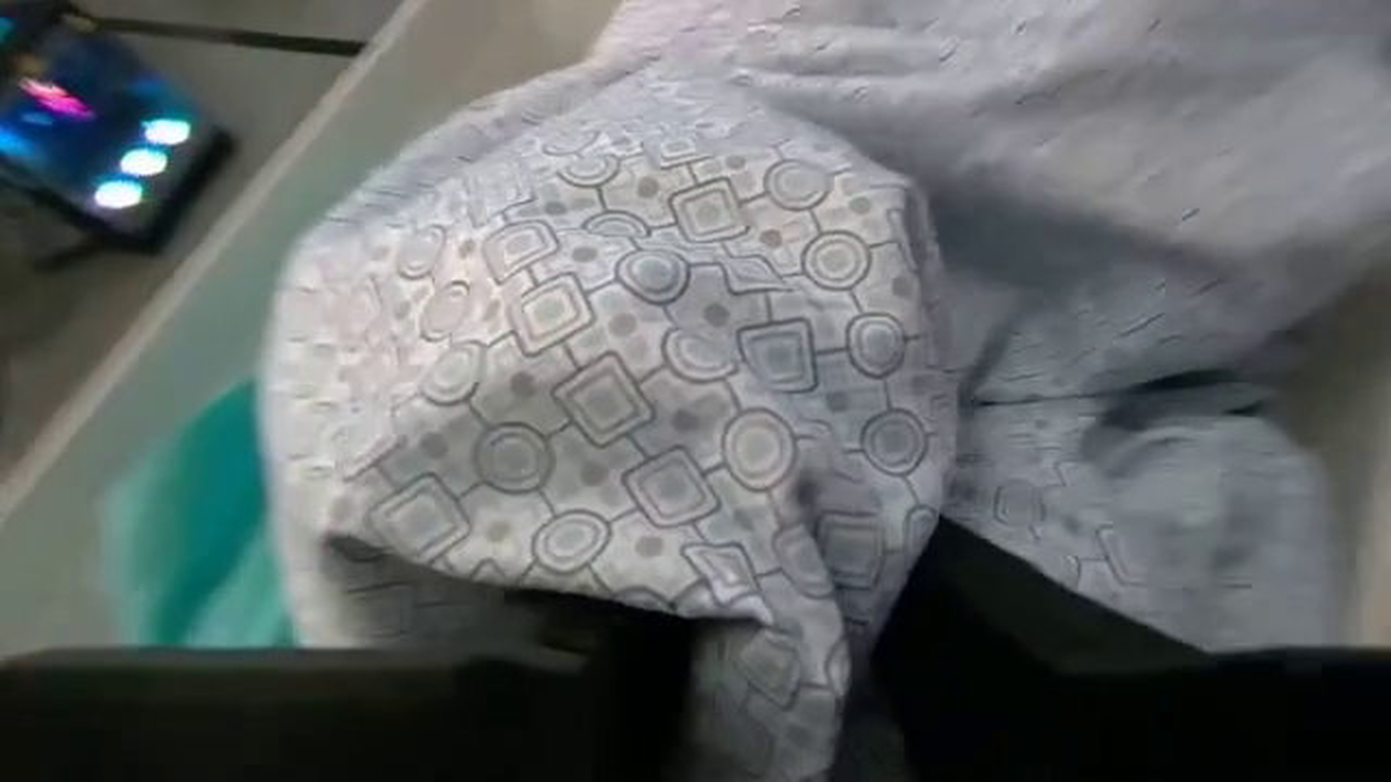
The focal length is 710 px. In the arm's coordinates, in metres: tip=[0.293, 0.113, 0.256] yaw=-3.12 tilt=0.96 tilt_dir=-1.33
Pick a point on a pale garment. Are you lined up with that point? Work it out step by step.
Pale garment: at (631, 372)
Spot straight below the gripper: (767, 520)
Error right in the picture ≈ -0.002 m
Error up in the picture ≈ -0.003 m
Picture right, in the arm's axes = (cos(yaw), sin(yaw)) = (cos(-3.12), sin(-3.12)) = (-1.000, -0.022)
Picture up, in the arm's axes = (-sin(yaw), cos(yaw)) = (0.022, -1.000)
Move = error right × picture right + error up × picture up = -0.002 × (-1.000, -0.022) + (-0.003) × (0.022, -1.000) = (0.002, 0.003) m
New position = tip + move = (0.293, 0.113) + (0.002, 0.003) = (0.295, 0.116) m
Length of the move = √(0.002² + 0.003²) = 0.004 m
Lined up (within 0.02 m)? 0.004 < 0.02, so yes
